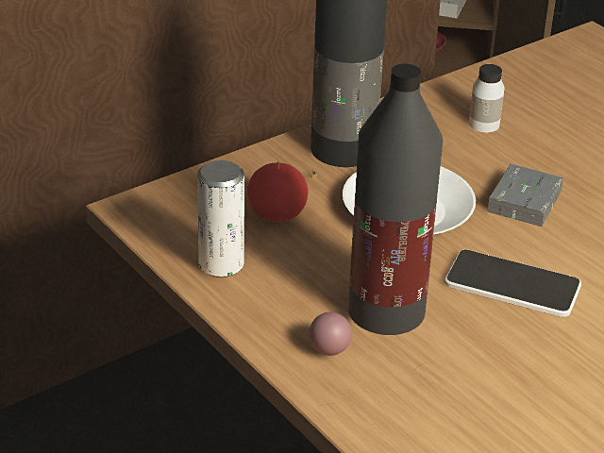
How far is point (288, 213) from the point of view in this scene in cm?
171.0

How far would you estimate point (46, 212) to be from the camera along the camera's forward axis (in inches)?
86.70

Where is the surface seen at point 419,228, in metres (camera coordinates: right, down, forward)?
(0.124, 0.002, 1.496)

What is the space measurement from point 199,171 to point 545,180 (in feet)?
1.538

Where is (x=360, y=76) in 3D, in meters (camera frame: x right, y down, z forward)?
(0.074, -0.187, 1.768)

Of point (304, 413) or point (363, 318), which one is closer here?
point (304, 413)

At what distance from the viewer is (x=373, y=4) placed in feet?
5.627

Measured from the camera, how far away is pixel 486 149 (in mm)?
1890

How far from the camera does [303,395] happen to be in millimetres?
1489

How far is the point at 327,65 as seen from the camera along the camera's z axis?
1768mm

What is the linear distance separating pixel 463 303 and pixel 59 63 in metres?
0.778

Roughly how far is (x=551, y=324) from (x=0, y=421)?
3.575 ft

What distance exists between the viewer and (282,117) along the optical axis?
2.413 meters

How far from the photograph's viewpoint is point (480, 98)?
1.897 metres

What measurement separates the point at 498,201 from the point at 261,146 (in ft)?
1.086

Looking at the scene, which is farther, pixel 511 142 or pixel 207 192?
pixel 511 142

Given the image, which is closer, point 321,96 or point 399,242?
point 399,242
